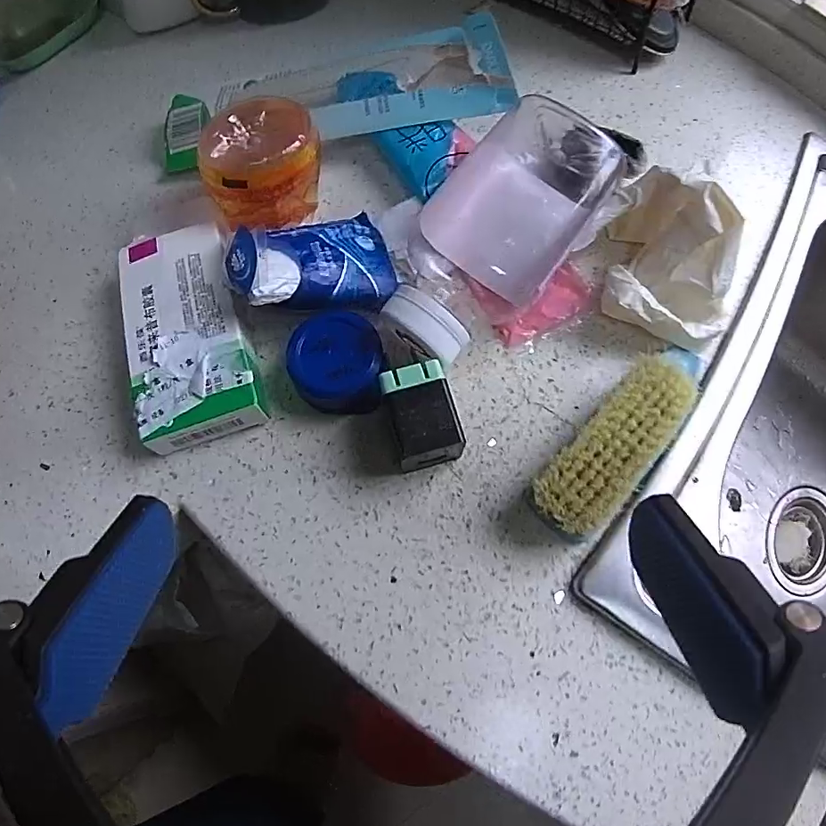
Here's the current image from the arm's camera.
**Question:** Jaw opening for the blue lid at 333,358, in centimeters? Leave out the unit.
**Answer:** 4.4

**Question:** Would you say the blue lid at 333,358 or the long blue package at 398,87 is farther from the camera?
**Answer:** long blue package

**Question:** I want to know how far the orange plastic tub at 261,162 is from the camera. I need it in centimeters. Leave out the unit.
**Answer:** 23.6

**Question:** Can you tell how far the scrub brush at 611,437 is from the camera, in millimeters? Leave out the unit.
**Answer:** 206

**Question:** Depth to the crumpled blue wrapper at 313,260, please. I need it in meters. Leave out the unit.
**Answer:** 0.234

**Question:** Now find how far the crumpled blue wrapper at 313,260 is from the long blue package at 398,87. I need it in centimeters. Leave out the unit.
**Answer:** 13.0

